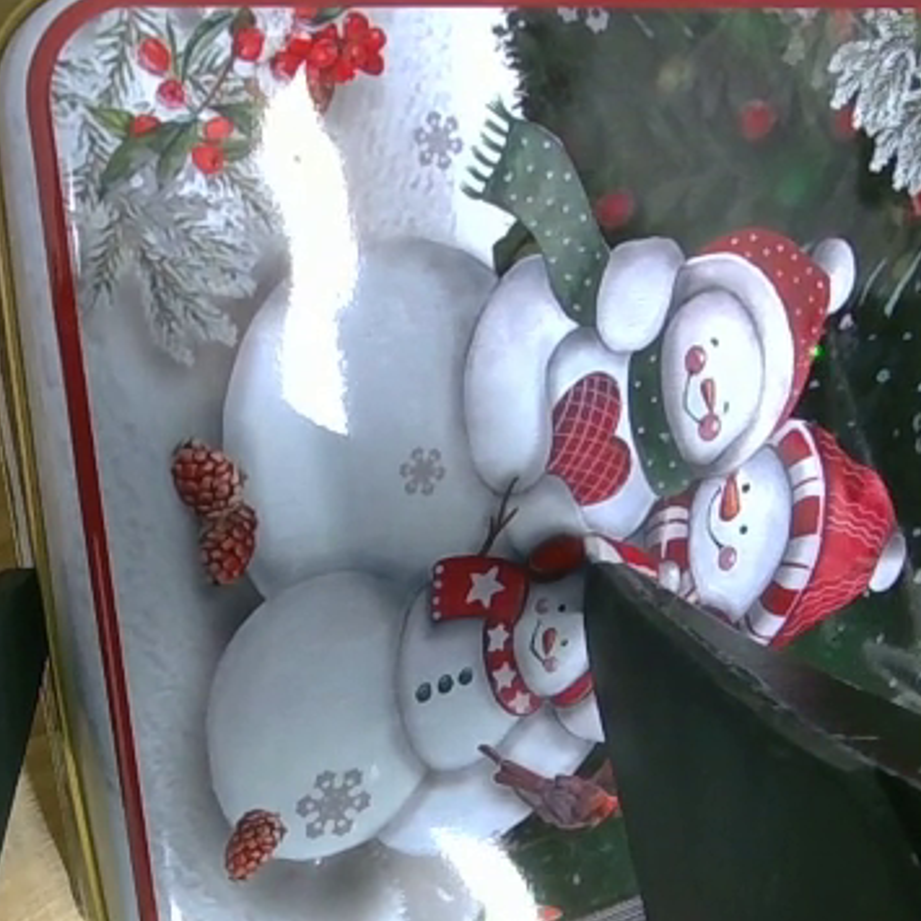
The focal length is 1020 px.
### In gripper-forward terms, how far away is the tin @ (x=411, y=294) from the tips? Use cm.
Approximately 1.9 centimeters.

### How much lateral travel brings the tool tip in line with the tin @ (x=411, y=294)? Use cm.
Looks like 1.3 centimeters to the right.

